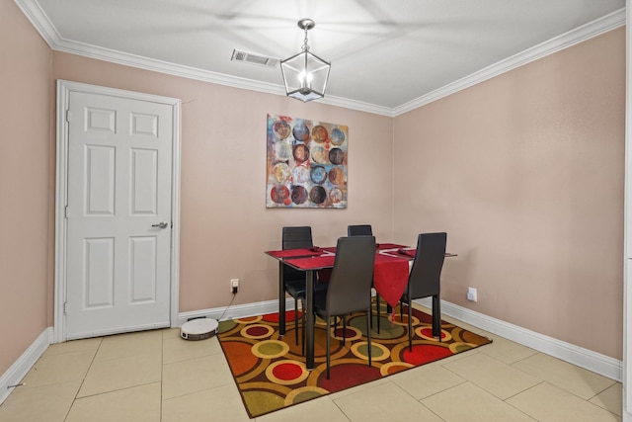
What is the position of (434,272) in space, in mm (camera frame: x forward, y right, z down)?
(2768, 1036, 533)

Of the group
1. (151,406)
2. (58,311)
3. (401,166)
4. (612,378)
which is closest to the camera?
(151,406)

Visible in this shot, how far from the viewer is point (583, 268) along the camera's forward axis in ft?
8.02

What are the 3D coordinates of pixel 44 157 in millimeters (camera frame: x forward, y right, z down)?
(2568, -2190, -431)

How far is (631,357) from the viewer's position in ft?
5.78

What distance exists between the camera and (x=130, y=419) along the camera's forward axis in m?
1.79

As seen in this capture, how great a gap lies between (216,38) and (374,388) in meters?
2.92

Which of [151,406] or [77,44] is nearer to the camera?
[151,406]

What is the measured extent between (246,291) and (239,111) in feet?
6.42

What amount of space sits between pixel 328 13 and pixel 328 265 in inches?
71.5

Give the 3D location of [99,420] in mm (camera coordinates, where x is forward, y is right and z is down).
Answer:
(1778, -1213, 1171)

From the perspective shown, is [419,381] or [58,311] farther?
[58,311]

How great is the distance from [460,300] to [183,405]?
2.79 meters

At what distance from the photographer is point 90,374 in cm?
226

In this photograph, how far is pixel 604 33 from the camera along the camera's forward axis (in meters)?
2.34

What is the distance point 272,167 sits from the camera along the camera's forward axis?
3594mm

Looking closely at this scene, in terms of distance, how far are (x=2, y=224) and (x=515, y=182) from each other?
12.8 feet

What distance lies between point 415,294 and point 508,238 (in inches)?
43.1

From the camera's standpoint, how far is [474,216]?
3.30 metres

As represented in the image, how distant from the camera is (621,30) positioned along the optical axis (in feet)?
7.39

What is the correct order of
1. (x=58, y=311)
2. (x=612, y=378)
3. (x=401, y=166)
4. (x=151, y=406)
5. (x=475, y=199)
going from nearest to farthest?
(x=151, y=406), (x=612, y=378), (x=58, y=311), (x=475, y=199), (x=401, y=166)

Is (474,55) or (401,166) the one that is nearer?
(474,55)

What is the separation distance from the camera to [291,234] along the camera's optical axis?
3291mm
